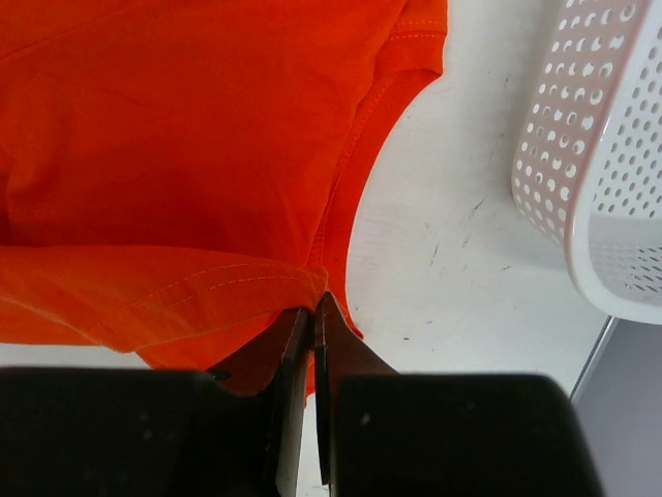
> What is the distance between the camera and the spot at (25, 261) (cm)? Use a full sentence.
The spot at (25, 261) is at a depth of 18.4cm.
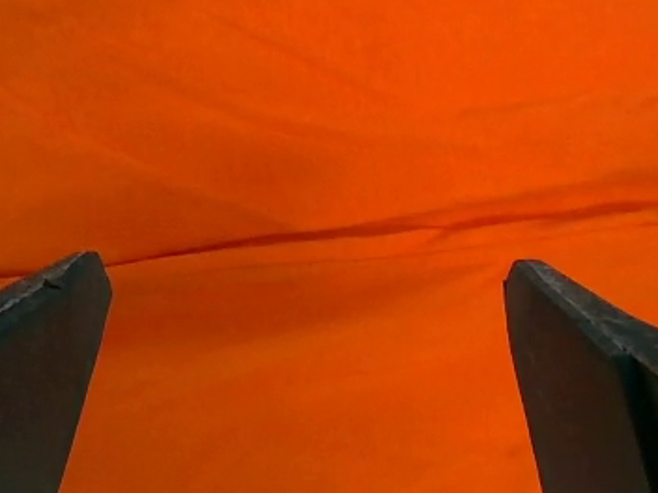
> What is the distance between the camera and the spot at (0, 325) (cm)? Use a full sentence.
The spot at (0, 325) is at a depth of 10.8cm.
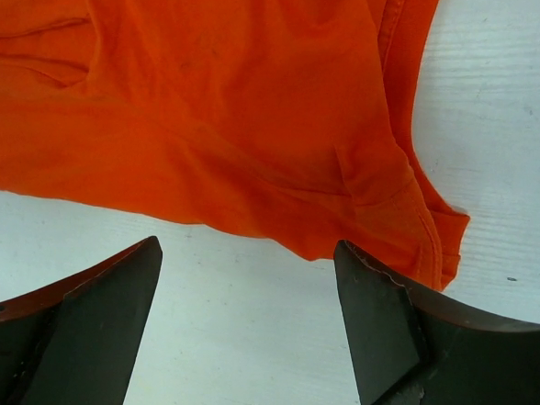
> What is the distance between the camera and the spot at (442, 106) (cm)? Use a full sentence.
The spot at (442, 106) is at a depth of 18.8cm.
